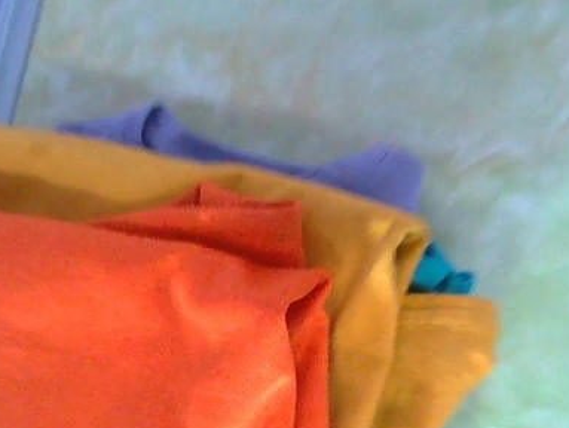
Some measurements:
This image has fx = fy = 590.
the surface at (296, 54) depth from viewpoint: 12.0 in
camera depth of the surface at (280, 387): 6.9 in
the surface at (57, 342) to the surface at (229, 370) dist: 2.4 in
